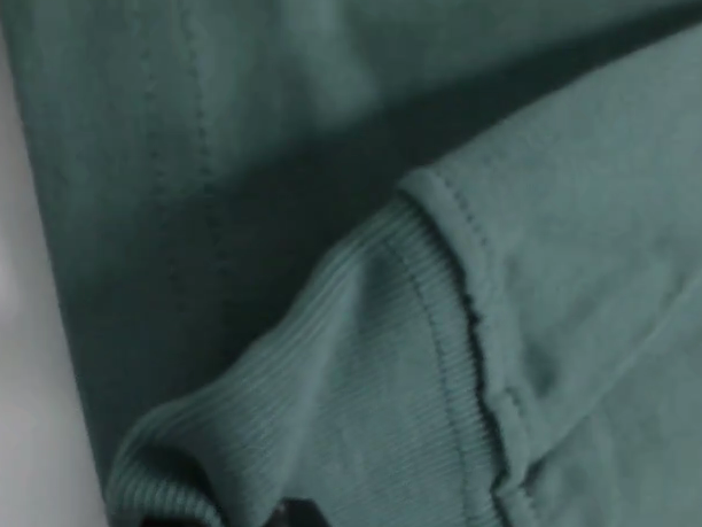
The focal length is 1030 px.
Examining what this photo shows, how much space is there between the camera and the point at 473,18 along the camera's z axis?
14.6 cm

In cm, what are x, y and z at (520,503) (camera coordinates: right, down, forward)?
(2.5, 3.5, 15.6)

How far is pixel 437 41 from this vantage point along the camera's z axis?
0.475 feet

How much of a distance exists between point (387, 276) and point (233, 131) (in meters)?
0.028

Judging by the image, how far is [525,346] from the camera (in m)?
0.152

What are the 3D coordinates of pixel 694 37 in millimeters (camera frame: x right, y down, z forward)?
(47, -31, 153)

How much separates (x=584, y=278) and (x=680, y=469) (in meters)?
0.038

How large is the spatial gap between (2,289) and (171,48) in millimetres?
40

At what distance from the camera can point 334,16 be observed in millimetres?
139

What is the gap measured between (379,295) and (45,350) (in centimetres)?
4.8

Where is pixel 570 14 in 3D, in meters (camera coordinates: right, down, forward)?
(0.029, -0.034, 0.150)

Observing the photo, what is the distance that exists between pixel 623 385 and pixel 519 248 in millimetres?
30

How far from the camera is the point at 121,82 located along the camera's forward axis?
0.435ft

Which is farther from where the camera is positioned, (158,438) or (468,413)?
(468,413)

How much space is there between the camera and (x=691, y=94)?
15.5 centimetres

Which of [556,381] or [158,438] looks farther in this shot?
[556,381]

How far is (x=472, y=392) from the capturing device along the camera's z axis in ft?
0.493

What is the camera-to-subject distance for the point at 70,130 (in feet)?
0.433

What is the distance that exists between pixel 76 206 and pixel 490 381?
0.063 m

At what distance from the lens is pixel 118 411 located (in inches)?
5.47
